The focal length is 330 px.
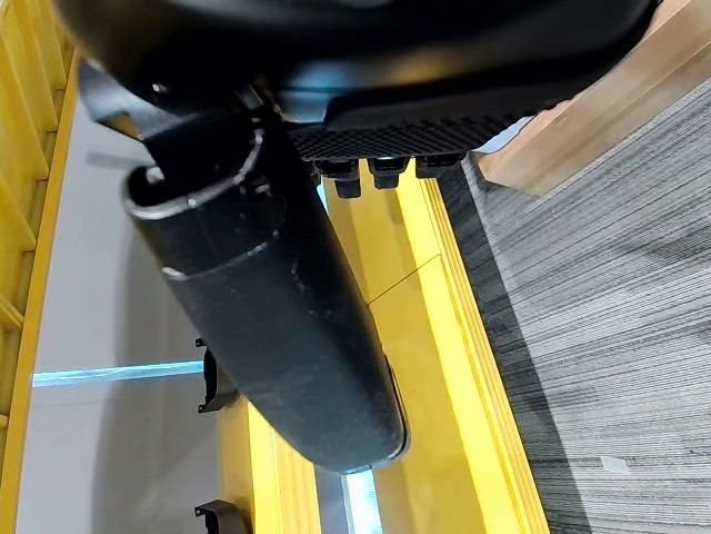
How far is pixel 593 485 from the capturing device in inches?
25.09

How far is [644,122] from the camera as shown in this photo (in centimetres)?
54.2

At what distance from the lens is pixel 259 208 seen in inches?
2.36

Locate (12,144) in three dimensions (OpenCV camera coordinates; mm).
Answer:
(-514, -199, 495)

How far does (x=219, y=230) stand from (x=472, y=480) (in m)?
0.74

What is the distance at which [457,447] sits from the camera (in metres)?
0.67

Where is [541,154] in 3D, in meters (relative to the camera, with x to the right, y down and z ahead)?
(0.337, -0.223, 0.610)

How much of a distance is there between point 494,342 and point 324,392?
85.3cm

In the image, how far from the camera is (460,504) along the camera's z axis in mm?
658

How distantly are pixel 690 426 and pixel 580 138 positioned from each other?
50.1 cm

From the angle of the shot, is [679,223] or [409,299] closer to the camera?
[679,223]

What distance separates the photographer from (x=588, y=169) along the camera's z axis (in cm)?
68.7

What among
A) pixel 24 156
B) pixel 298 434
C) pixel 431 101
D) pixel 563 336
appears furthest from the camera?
pixel 563 336

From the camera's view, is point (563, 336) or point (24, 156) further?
point (563, 336)

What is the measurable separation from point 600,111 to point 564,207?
23.4 cm

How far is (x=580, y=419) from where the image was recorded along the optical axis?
0.67 meters

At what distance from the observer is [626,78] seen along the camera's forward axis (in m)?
0.48

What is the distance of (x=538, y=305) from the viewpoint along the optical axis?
76.1 cm

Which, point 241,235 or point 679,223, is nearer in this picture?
point 241,235

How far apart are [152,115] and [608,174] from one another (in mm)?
817

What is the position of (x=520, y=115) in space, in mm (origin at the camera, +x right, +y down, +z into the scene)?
(30, -29, 61)

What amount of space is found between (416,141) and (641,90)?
64.1 cm

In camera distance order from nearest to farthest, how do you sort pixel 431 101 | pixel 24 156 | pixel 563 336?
pixel 431 101 < pixel 24 156 < pixel 563 336
